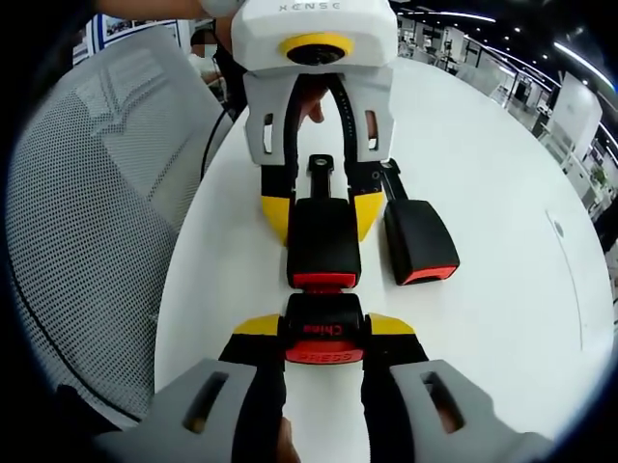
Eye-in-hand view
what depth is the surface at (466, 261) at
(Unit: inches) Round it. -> 7 inches.
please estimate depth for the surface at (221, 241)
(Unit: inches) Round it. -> 7 inches.
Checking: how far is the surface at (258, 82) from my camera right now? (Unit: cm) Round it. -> 10 centimeters.
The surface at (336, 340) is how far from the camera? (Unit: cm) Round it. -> 11 centimeters.
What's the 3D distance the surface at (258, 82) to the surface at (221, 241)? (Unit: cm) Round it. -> 14 centimeters.
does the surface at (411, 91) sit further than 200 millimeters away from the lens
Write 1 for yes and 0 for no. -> 1
